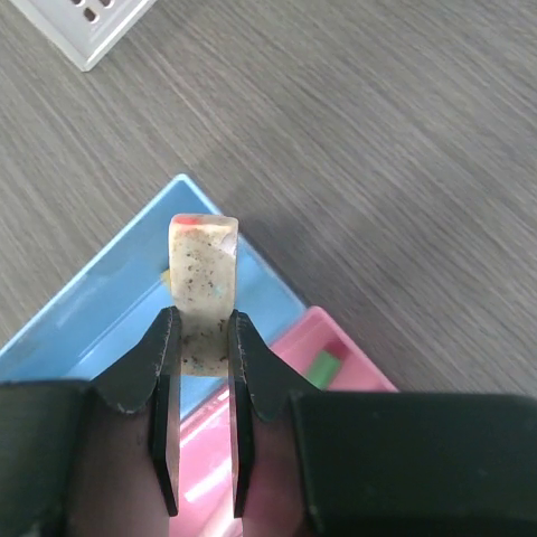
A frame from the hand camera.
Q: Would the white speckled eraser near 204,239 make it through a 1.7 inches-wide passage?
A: yes
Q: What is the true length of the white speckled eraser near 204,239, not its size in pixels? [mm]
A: 53 millimeters
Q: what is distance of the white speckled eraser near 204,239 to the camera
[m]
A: 0.128 meters
